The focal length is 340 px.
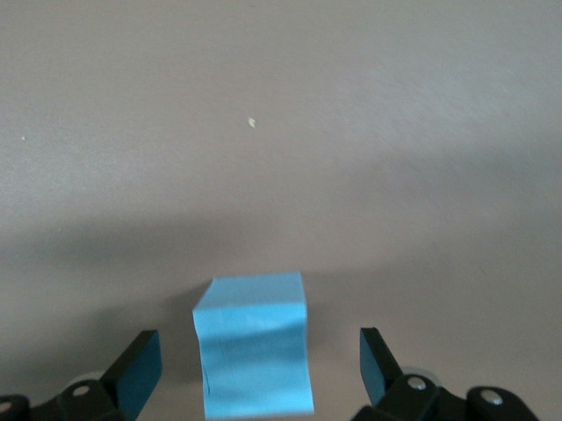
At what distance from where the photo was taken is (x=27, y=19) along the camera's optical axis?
20.5 cm

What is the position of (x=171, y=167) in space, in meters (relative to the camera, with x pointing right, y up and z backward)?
(-0.072, 0.029, -0.219)

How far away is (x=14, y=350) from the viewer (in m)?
0.227

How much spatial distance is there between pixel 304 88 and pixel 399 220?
0.351 feet

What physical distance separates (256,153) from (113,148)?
0.300ft

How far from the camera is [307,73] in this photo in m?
0.215

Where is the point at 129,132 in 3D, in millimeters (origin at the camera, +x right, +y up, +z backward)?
(-98, 51, -215)

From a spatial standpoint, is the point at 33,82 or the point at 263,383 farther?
the point at 33,82

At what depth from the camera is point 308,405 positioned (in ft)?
0.550

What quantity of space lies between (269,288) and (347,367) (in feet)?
0.306

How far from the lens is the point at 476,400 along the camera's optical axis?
0.310ft

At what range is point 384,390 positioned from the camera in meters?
0.113

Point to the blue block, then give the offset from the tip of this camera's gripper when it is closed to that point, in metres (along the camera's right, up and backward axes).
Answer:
(255, 355), offset (-0.002, -0.010, -0.001)

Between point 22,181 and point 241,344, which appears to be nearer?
point 241,344

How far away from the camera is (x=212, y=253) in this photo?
226 mm

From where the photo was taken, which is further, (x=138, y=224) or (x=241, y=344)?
(x=138, y=224)

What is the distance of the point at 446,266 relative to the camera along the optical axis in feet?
0.761

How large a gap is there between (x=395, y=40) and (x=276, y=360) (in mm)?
203
